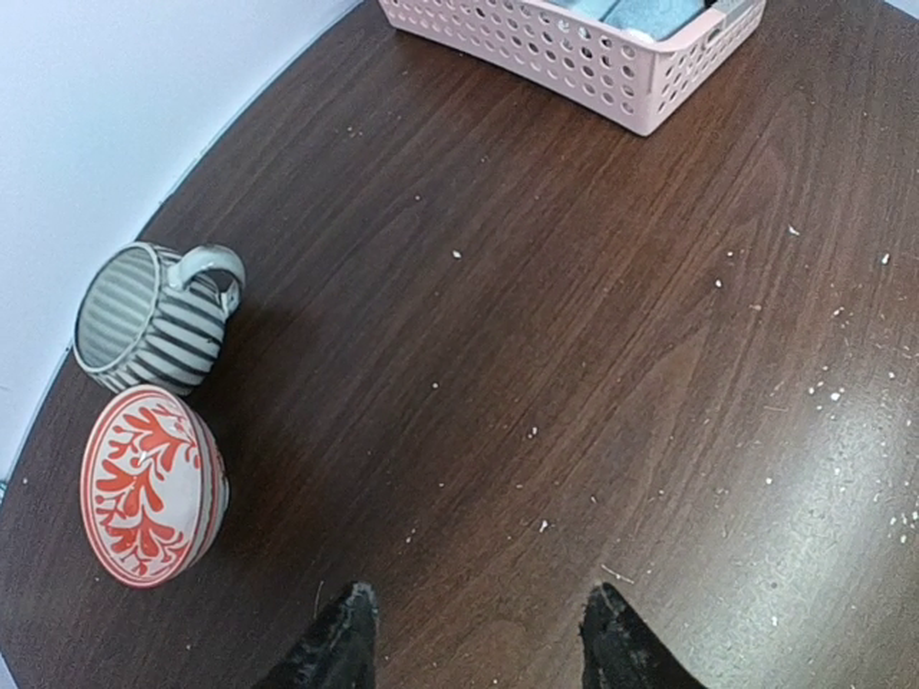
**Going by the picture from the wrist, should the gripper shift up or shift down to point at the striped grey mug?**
Nudge it up.

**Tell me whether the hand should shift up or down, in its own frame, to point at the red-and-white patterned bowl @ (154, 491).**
Move the gripper down.

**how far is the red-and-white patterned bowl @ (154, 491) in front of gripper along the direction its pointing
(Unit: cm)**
Close to 13.6 cm.

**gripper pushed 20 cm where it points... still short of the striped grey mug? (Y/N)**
N.

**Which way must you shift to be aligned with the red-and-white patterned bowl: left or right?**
My answer: left.

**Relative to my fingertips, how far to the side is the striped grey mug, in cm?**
It's 18.1 cm left.

